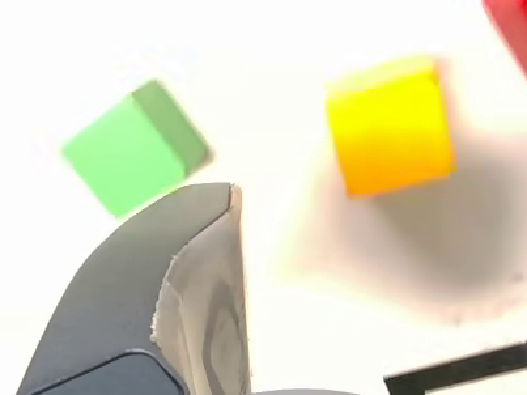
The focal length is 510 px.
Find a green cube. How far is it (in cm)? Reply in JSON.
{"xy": [143, 147], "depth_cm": 19.9}
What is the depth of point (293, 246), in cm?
25.5
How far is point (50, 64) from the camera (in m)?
0.231
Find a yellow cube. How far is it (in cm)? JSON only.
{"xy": [387, 118], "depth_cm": 18.1}
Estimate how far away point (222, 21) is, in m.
0.213
